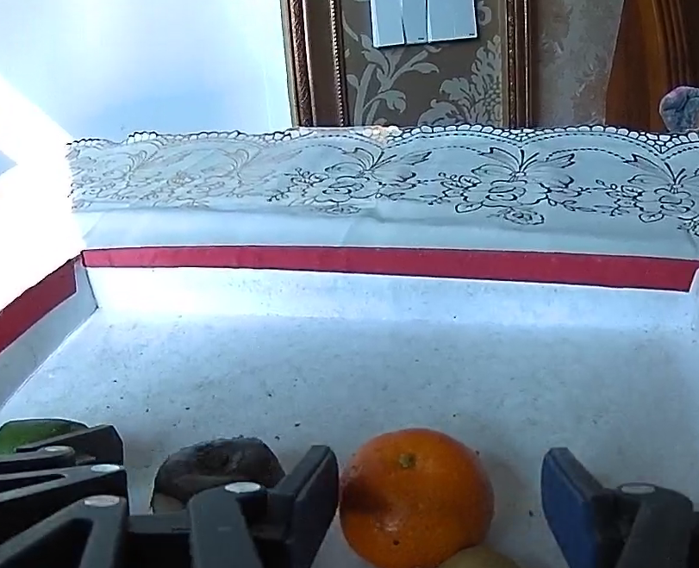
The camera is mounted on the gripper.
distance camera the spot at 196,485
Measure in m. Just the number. 0.178
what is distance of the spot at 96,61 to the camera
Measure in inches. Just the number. 31.2
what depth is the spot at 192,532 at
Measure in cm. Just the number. 8.2
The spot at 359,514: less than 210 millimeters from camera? Yes.
